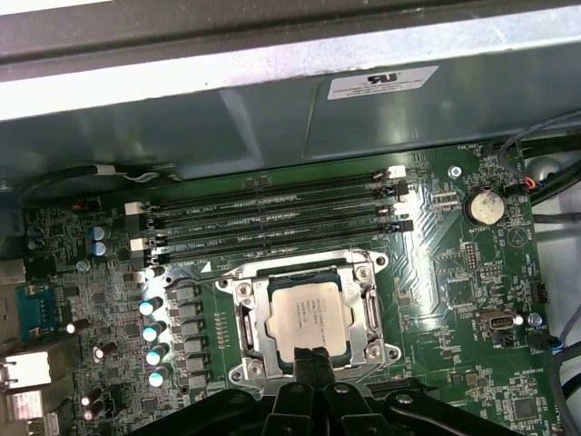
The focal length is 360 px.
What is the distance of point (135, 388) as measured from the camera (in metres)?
0.212

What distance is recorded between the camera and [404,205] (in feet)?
0.674

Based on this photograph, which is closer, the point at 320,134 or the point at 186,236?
the point at 320,134

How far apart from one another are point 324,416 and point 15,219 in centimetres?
17.0

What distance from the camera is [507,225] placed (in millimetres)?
216

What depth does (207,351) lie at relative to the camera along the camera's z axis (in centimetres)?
21.2

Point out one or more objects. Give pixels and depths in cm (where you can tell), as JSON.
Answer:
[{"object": "cpu cover", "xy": [250, 319], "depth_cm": 20.7}, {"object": "coin battery", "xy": [483, 208], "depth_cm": 20.9}, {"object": "thin wire lever", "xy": [196, 282]}]

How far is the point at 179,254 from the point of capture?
21.2 cm

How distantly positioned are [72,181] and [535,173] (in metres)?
0.271

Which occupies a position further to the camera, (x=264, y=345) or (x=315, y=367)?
(x=264, y=345)

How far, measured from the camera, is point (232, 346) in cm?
21.3

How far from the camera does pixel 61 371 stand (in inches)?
7.61

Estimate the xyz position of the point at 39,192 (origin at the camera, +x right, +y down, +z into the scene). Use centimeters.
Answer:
(-12.4, -1.5, 17.5)

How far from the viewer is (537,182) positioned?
22.7 cm

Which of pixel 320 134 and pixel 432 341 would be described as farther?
pixel 432 341

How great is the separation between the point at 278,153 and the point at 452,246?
120 mm

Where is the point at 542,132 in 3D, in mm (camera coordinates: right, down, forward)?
(158, -56, 222)

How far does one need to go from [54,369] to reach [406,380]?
0.643 feet
